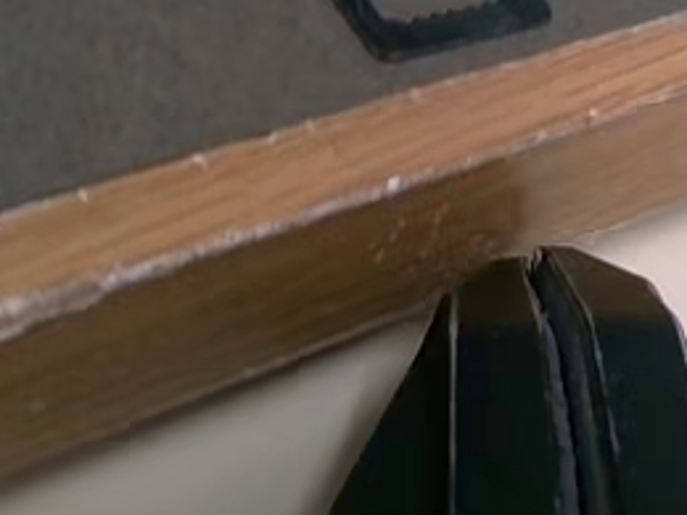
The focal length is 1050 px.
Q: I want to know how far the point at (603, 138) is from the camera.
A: 0.093 m
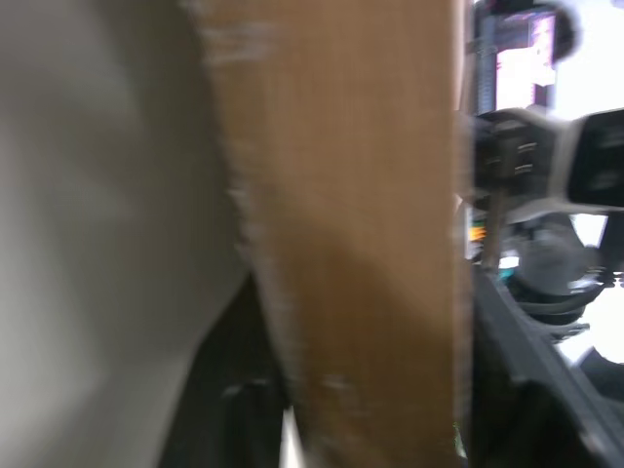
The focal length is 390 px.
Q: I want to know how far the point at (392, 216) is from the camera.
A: 0.055 m
